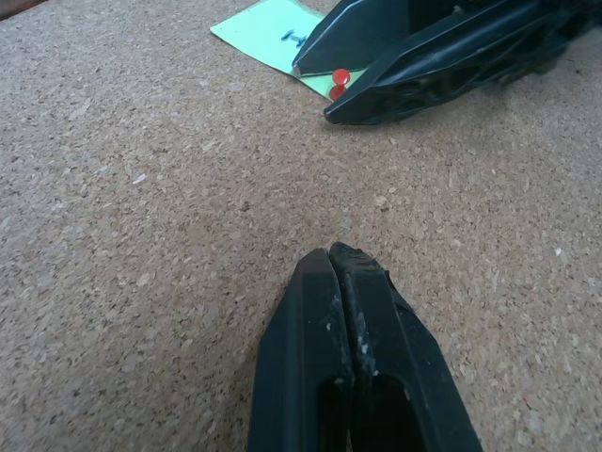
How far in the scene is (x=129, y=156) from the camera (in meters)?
0.122

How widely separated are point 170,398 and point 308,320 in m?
0.041

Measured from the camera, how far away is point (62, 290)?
0.095 metres

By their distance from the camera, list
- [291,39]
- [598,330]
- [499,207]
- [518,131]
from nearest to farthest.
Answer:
1. [598,330]
2. [499,207]
3. [518,131]
4. [291,39]

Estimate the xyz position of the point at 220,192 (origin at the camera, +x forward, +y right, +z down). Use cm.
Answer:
(11.7, -2.5, -1.1)

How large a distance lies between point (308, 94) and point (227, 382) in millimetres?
112

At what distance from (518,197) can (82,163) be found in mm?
148

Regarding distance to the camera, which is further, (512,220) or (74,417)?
(512,220)

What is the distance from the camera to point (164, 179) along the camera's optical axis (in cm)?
11.8

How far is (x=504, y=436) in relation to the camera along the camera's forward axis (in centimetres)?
8.5

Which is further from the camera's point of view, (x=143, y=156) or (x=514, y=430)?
(x=143, y=156)

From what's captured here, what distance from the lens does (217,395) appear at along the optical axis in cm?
8.5

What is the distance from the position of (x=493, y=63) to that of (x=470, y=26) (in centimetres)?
1.6

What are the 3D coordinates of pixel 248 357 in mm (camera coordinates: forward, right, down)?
(90, -13, 31)

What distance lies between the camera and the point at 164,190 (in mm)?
116

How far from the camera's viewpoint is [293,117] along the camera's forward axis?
141 mm

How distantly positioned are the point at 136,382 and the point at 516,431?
0.293 feet

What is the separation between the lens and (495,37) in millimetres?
117

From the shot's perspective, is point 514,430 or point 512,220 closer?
point 514,430

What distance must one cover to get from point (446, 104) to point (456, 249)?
0.237 feet

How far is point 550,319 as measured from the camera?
103 millimetres

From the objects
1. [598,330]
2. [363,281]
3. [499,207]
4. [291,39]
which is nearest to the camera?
[363,281]

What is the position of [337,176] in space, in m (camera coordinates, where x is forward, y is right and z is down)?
(0.125, 0.012, -0.018)
